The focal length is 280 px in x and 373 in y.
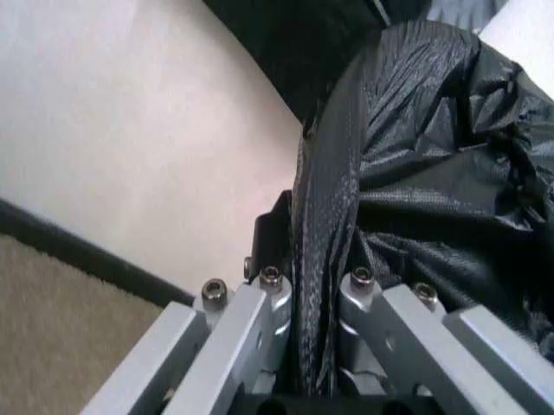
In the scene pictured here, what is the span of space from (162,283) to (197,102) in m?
0.295

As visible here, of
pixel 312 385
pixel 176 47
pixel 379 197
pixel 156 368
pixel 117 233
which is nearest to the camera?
pixel 156 368

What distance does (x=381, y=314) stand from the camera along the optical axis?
0.254 feet

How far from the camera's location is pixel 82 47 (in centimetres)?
30.6

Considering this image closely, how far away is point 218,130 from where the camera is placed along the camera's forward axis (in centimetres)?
37.7

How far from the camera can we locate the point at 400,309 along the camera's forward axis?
0.072 meters

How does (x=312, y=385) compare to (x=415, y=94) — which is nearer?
(x=312, y=385)

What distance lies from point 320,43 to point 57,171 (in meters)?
0.375

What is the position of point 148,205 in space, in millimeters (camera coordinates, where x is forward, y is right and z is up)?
(430, -197, 6)

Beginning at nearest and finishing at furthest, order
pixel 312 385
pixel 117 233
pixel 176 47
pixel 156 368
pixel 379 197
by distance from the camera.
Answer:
1. pixel 156 368
2. pixel 312 385
3. pixel 379 197
4. pixel 176 47
5. pixel 117 233

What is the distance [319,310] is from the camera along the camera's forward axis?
91 mm

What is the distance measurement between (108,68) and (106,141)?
0.257ft

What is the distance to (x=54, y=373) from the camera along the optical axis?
0.393 metres

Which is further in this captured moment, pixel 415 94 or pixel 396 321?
pixel 415 94

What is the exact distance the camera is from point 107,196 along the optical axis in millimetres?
414

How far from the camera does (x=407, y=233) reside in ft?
0.506

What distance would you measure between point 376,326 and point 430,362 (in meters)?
0.019

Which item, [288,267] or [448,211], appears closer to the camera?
[288,267]

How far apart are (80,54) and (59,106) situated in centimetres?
6.4

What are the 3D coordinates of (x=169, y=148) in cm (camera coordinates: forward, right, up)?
(38.2, -14.6, 6.4)

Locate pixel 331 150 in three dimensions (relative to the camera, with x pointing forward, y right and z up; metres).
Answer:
(0.108, 0.022, 0.017)

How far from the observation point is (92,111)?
344 millimetres

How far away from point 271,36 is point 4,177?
39.3 centimetres
